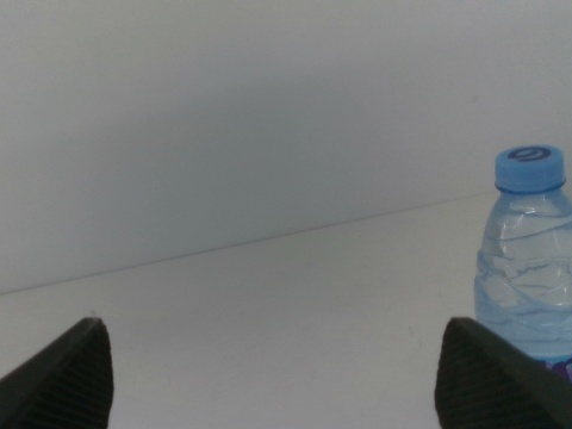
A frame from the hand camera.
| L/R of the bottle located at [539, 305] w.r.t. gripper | Right. |
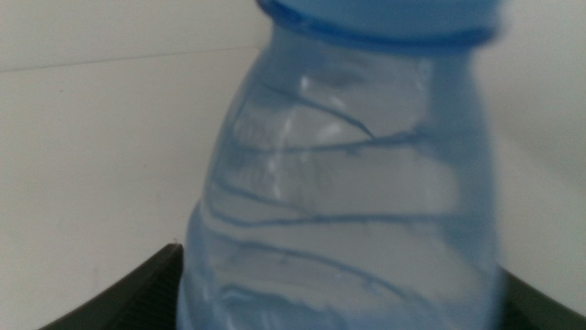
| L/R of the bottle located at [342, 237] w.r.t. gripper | Right. |
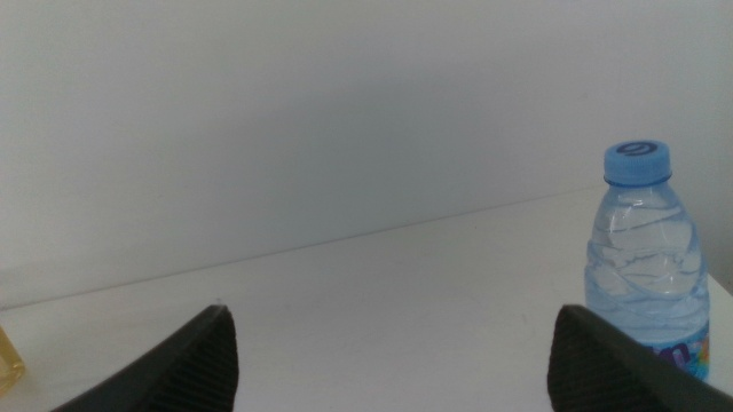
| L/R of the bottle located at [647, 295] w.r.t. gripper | Right. |
